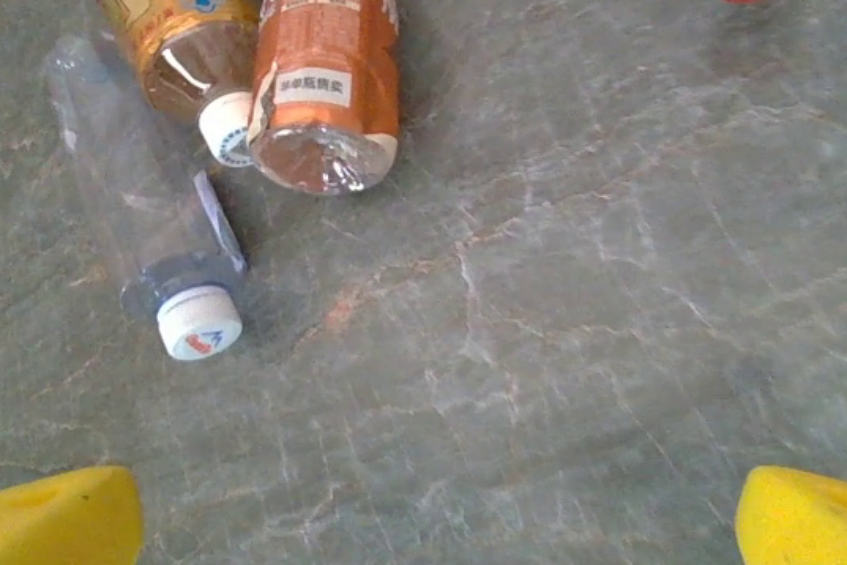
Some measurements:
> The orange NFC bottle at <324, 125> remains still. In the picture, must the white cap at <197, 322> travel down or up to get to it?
Up.
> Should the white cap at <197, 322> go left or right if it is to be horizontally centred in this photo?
Right.
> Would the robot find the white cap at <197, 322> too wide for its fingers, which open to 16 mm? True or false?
True.
